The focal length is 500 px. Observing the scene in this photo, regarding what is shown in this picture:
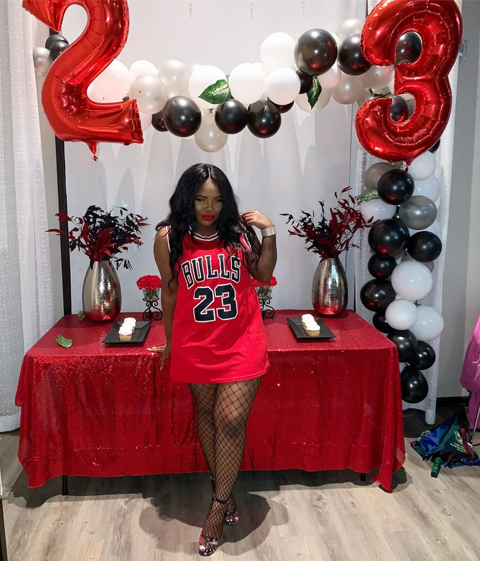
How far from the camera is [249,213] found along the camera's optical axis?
1957 millimetres

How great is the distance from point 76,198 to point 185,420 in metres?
1.37

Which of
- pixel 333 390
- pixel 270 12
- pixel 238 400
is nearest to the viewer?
pixel 238 400

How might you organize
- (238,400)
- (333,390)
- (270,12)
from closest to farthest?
(238,400) → (333,390) → (270,12)

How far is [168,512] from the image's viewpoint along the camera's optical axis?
2.16 m

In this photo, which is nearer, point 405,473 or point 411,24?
point 411,24

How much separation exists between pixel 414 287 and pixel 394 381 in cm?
51

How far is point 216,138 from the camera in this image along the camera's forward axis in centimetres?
239

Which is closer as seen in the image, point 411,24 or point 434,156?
point 411,24

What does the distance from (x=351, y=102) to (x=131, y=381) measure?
1.68 m

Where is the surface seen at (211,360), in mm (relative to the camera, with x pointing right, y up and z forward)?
(-106, -297, 1842)

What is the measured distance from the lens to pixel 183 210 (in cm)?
183

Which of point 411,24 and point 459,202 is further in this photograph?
point 459,202

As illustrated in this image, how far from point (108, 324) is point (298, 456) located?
3.78 ft

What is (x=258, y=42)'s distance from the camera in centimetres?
270

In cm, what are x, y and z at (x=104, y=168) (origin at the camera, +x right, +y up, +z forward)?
(-75, 62, 275)

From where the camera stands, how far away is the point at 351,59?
2.19 m

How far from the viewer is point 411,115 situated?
2307 millimetres

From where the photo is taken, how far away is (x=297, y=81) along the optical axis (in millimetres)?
2213

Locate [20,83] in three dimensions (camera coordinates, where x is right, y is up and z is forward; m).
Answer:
(-1.08, 0.97, 2.46)

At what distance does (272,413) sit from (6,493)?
1260 millimetres

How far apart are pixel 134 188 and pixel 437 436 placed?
2.11 meters

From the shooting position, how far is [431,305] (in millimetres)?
2779
